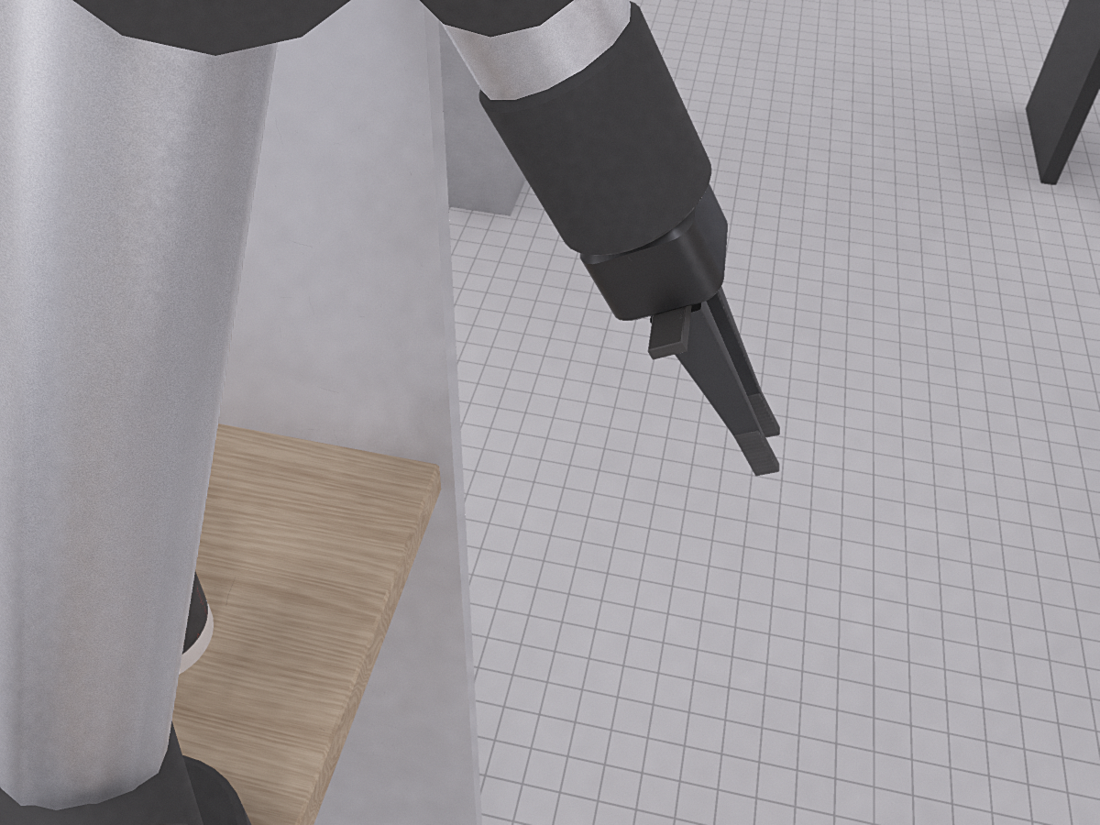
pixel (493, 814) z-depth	131 centimeters
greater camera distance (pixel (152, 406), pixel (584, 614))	pixel (584, 614)
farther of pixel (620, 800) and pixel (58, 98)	pixel (620, 800)
